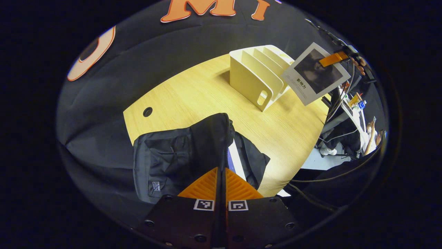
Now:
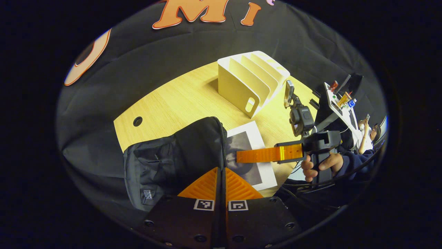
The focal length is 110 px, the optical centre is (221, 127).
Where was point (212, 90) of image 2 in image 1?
[224, 81]
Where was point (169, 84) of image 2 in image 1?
[179, 75]
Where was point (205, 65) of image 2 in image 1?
[217, 57]
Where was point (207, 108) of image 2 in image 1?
[218, 99]
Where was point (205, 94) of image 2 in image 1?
[217, 85]
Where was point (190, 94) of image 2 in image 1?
[201, 85]
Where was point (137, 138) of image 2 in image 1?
[146, 129]
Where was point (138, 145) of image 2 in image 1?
[149, 135]
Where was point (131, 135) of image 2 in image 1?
[141, 125]
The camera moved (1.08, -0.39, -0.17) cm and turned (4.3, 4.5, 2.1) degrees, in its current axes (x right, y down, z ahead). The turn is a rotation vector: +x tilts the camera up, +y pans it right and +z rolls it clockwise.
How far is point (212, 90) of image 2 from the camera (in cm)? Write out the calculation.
In image 1: (224, 81)
Lens distortion: too large to triangulate
Estimated depth ~ 56.5 cm
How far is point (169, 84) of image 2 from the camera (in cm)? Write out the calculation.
In image 1: (179, 75)
Lens distortion: too large to triangulate
Estimated depth ~ 58.7 cm
